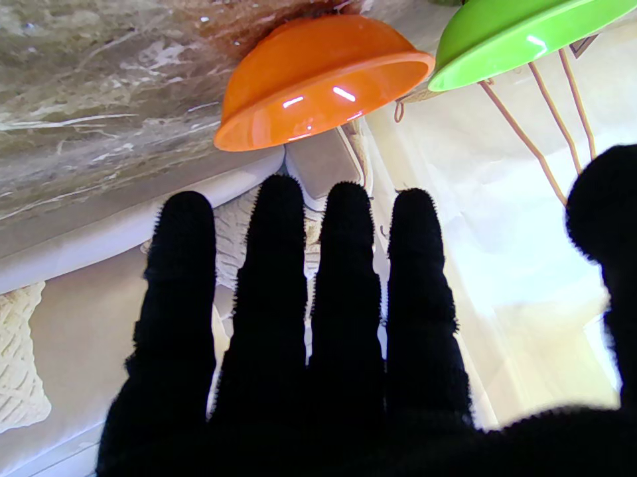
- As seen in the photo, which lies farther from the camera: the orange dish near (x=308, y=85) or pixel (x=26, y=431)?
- pixel (x=26, y=431)
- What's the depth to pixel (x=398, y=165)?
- 22.6 in
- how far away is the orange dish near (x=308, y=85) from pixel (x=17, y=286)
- 20.1 in
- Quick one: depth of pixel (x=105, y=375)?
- 18.7 in
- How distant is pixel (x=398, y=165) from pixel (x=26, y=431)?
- 24.2 in
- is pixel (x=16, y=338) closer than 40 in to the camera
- yes
